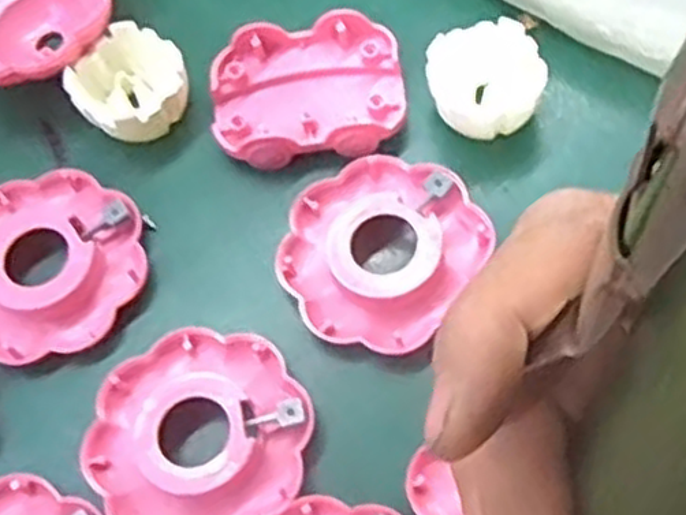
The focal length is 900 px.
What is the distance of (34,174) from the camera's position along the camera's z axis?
418 mm

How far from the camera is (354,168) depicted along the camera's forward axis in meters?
0.387

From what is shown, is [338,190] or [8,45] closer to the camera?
[338,190]

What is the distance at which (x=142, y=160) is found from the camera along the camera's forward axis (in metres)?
0.418

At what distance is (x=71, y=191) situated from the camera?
409 mm

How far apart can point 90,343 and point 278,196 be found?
0.336 ft

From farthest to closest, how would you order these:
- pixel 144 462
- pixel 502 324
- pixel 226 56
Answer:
pixel 226 56 > pixel 144 462 > pixel 502 324

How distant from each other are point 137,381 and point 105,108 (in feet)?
0.402

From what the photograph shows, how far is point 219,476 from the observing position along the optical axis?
33.4 cm

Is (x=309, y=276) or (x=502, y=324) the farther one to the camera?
(x=309, y=276)

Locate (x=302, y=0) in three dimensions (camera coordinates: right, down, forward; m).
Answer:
(-0.019, -0.126, 0.451)

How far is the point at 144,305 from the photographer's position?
1.271 feet

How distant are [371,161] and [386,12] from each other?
0.102 meters

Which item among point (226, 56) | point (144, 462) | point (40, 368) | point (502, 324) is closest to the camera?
point (502, 324)

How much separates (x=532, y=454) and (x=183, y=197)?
0.923 ft

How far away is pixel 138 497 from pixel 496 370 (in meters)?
0.247

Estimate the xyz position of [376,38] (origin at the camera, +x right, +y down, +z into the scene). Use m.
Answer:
(0.015, -0.098, 0.411)

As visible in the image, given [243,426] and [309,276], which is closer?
[243,426]

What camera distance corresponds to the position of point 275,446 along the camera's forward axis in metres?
0.347

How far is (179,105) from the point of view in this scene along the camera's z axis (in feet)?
1.331

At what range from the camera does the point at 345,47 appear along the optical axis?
415 mm

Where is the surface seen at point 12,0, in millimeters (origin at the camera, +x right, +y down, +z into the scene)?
(-153, -119, 439)

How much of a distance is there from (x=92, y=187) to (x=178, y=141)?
0.146 ft
